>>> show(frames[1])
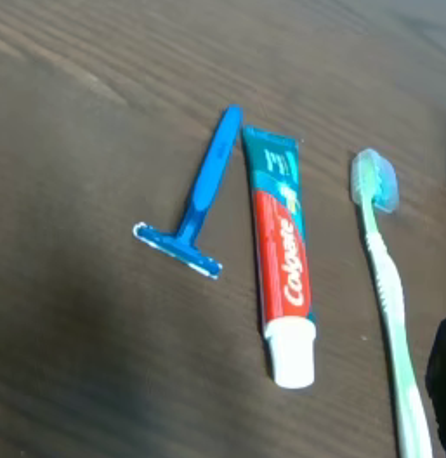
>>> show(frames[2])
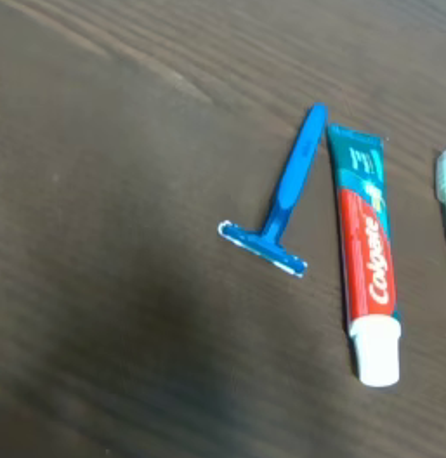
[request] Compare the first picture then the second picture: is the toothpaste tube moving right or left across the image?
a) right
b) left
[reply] a
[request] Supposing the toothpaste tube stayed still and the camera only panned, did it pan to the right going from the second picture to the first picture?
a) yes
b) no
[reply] a
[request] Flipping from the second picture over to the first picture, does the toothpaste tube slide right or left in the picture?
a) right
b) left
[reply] b
